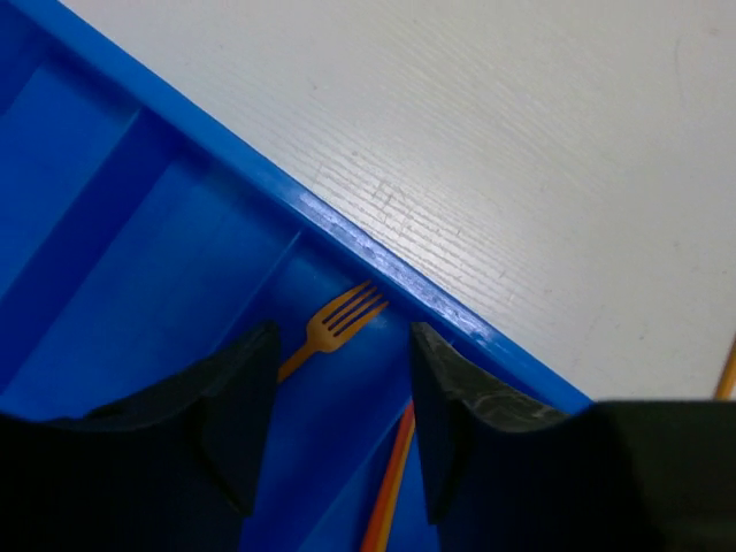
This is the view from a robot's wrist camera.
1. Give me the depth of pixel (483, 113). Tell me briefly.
10.2 inches or so.
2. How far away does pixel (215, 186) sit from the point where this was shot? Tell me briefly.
I'd estimate 9.5 inches.
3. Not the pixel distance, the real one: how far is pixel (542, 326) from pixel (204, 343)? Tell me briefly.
~7.7 inches
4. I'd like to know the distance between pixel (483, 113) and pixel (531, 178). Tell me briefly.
Estimated: 1.9 inches.
